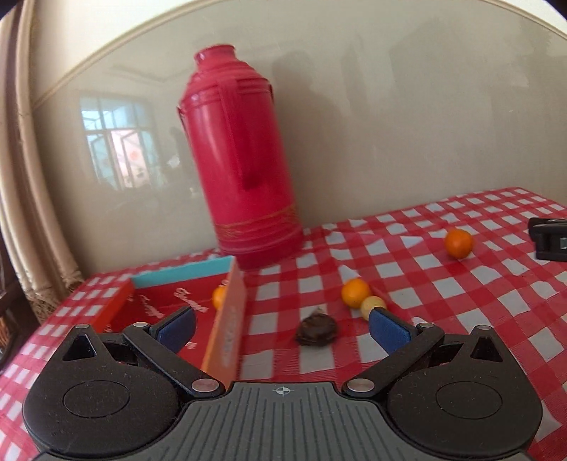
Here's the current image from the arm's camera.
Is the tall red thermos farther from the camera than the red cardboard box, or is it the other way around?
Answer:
the tall red thermos
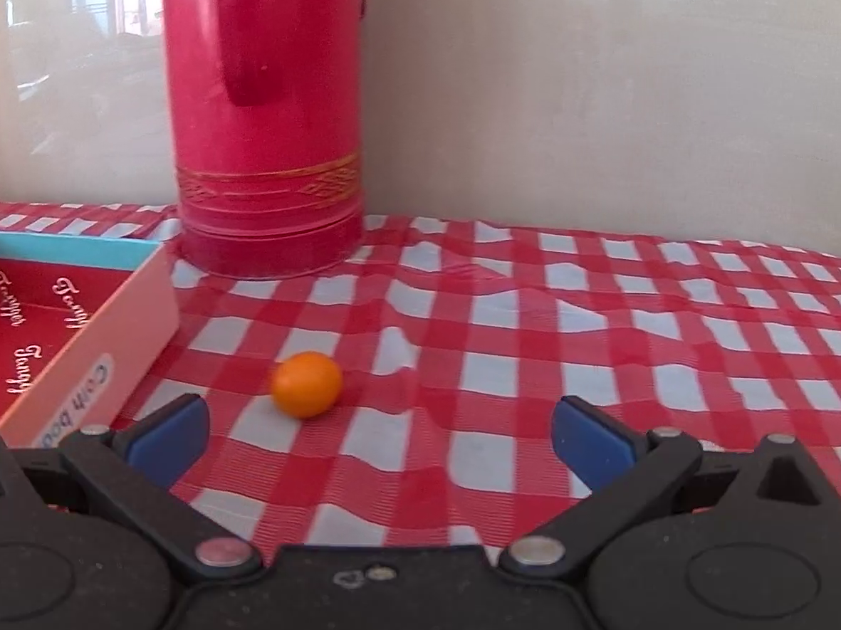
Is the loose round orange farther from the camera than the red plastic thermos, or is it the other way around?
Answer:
the red plastic thermos
